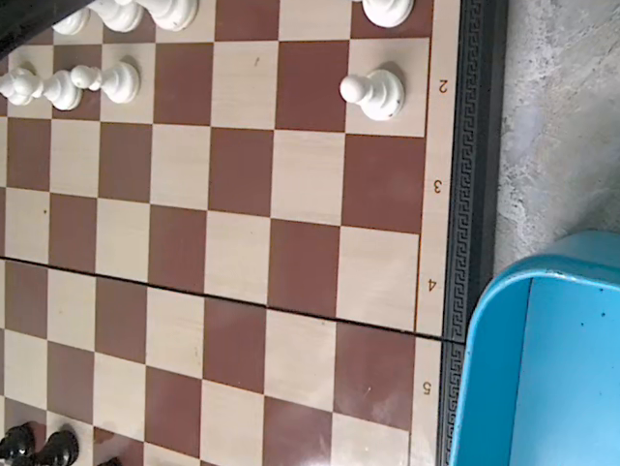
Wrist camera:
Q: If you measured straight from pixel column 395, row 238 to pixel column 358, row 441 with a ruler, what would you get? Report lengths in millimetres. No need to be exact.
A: Approximately 69 mm
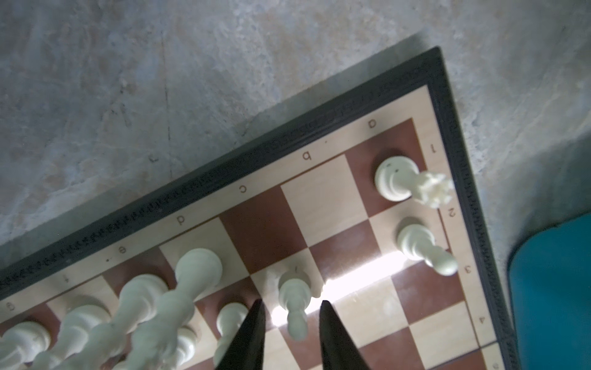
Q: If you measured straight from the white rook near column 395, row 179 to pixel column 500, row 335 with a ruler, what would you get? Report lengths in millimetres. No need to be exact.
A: Approximately 111 mm
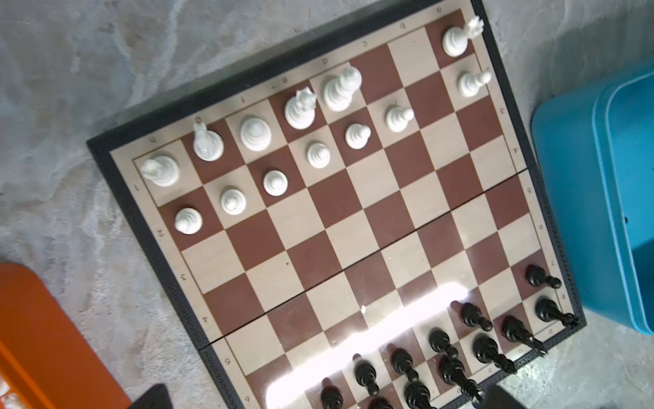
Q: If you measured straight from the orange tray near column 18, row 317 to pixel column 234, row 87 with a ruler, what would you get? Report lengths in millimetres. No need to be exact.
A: Approximately 180 mm
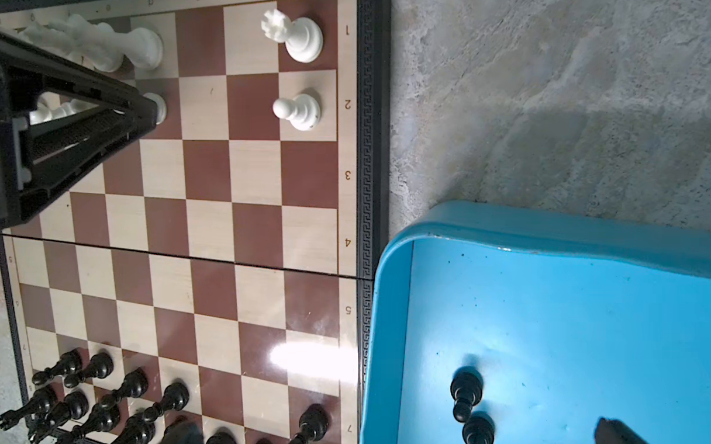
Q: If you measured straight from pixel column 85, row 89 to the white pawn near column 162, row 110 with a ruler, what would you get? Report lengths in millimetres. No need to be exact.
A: Approximately 46 mm
